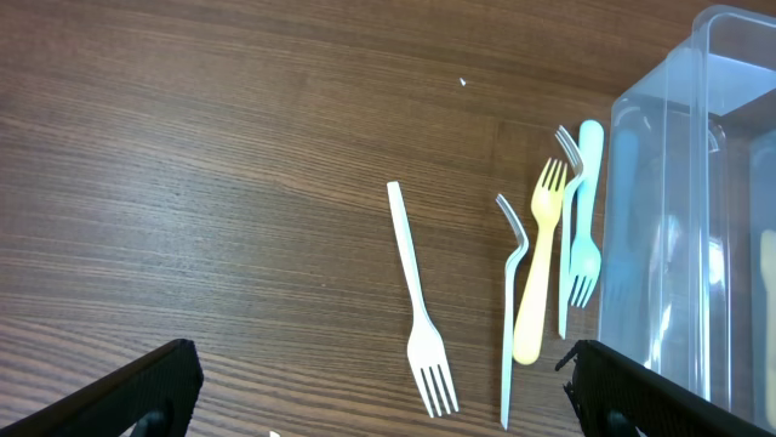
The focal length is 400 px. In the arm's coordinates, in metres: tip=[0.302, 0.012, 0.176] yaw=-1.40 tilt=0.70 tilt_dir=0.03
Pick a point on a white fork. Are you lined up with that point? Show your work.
White fork: at (427, 356)
Where the gripper would land if lowered vertically: (354, 329)
Gap right in the image ≈ 0.052 m
Gap up in the image ≈ -0.018 m
Image right, in the arm's axes = (cos(yaw), sin(yaw)) = (cos(-1.40), sin(-1.40)) = (0.170, -0.985)
Image up, in the arm's axes = (-sin(yaw), cos(yaw)) = (0.985, 0.170)
Move = gap right × image right + gap up × image up = 0.052 × (0.170, -0.985) + (-0.018) × (0.985, 0.170) = (-0.009, -0.054) m
New position = tip + move = (0.302, 0.012) + (-0.009, -0.054) = (0.293, -0.042) m
Distance to move = √((-0.009)² + (-0.054)²) = 0.055 m
Lined up (within 0.02 m)? 0.055 ≥ 0.02, so no
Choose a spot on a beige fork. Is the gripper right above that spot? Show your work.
Beige fork: at (551, 186)
Where the gripper would land if lowered vertically: (354, 329)
Gap right in the image ≈ 0.157 m
Gap up in the image ≈ 0.113 m
Image right, in the arm's axes = (cos(yaw), sin(yaw)) = (cos(-1.40), sin(-1.40)) = (0.170, -0.985)
Image up, in the arm's axes = (-sin(yaw), cos(yaw)) = (0.985, 0.170)
Move = gap right × image right + gap up × image up = 0.157 × (0.170, -0.985) + 0.113 × (0.985, 0.170) = (0.138, -0.135) m
New position = tip + move = (0.302, 0.012) + (0.138, -0.135) = (0.440, -0.123) m
Distance to move = √(0.138² + (-0.135)²) = 0.193 m
Lined up (within 0.02 m)? 0.193 ≥ 0.02, so no
